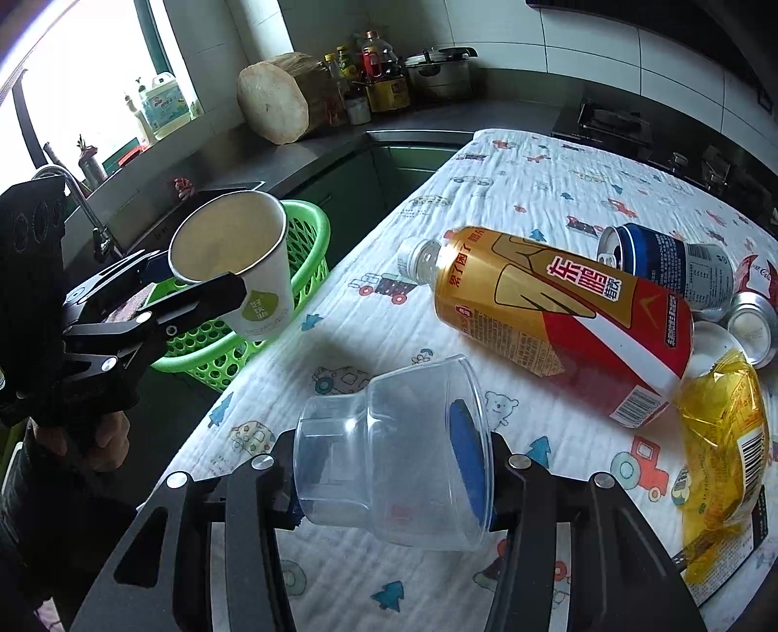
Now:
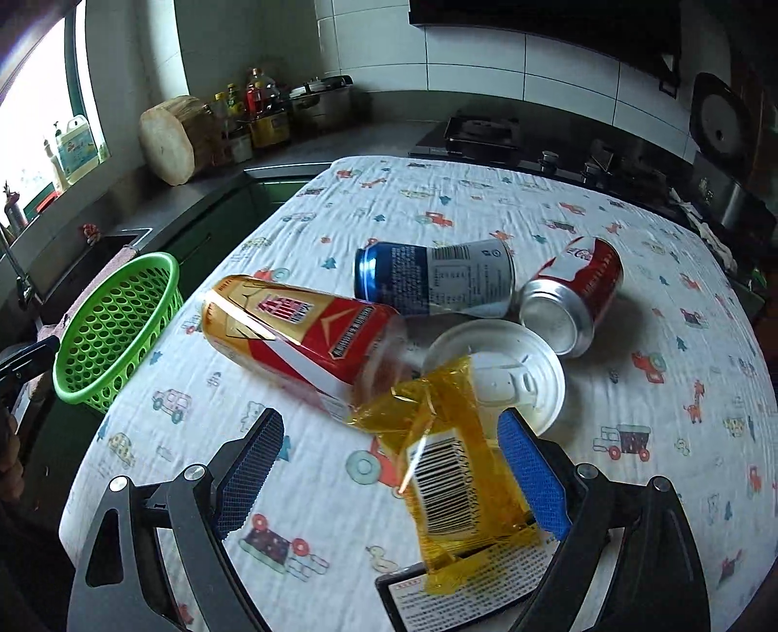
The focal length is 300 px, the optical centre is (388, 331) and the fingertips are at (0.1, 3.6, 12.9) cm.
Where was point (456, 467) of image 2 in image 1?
[759, 460]
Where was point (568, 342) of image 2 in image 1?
[760, 354]
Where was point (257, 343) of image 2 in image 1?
[561, 319]
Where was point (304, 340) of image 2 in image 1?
[632, 323]
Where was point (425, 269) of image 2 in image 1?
[683, 263]
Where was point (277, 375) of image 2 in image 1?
[571, 361]
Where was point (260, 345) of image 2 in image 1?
[566, 322]
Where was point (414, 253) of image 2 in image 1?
[674, 244]
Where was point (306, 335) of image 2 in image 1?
[632, 316]
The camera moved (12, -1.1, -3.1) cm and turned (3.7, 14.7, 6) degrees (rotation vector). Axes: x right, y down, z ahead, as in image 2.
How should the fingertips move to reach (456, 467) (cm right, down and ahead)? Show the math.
Match in image 1: (759, 460)
Lens distortion: too large to triangulate
Depth ≈ 10.2 cm
Right of the camera ≈ 2.5 cm
Down from the camera ≈ 5.1 cm
Offset = (right, down, depth) − fingertips = (2.5, 5.1, 10.2) − (0.1, 3.6, 12.9) = (2.4, 1.5, -2.7) cm
If I closed now, would that point be between the fingertips? maybe
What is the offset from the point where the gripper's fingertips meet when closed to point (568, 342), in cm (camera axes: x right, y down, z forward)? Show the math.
Match in image 1: (760, 354)
Lens distortion: too large to triangulate
Depth ≈ 17.5 cm
Right of the camera ≈ 12.1 cm
Down from the camera ≈ 0.8 cm
Offset = (right, down, depth) − fingertips = (12.1, 0.8, 17.5) − (0.1, 3.6, 12.9) = (12.0, -2.8, 4.6) cm
If I closed now, would that point be between the fingertips? no
